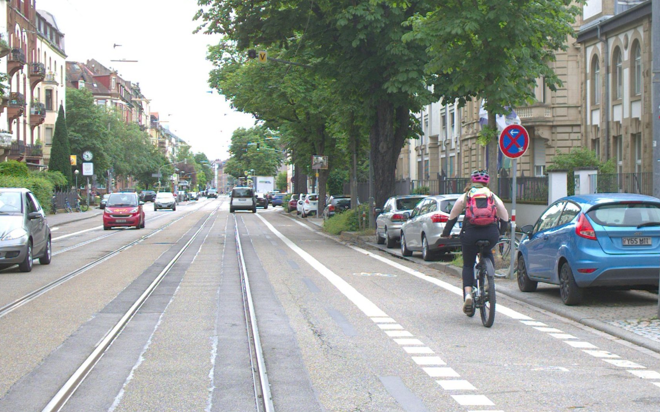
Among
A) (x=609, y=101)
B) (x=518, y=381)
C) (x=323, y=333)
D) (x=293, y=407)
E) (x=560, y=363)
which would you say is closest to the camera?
(x=293, y=407)

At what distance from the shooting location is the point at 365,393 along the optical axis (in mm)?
10050

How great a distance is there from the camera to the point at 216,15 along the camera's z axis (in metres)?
46.9

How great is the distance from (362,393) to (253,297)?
8.54m

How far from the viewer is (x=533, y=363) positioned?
39.1 feet

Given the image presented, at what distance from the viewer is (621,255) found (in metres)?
17.2

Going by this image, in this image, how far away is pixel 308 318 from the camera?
1560 cm

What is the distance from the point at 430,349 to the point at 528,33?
13195mm

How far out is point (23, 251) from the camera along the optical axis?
24.6m

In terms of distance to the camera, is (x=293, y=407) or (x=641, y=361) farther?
(x=641, y=361)

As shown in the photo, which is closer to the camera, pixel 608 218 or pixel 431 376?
pixel 431 376

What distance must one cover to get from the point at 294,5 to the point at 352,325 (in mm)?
36275

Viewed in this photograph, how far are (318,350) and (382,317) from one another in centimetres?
344

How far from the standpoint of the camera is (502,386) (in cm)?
1055

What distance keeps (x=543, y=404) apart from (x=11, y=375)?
4236mm

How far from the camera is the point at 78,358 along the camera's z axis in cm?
1179

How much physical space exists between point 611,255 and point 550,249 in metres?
1.97

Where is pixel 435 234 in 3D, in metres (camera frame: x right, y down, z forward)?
(2.38, 0.64, 30.12)

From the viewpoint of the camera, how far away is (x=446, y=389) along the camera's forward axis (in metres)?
10.3

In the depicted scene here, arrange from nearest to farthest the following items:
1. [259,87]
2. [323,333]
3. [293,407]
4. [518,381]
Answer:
[293,407], [518,381], [323,333], [259,87]

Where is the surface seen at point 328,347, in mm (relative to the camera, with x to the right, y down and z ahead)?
(-15, 1352, 12899)

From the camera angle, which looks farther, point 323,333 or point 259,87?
point 259,87

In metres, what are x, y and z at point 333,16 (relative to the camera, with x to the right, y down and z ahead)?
(0.12, -6.41, 45.44)
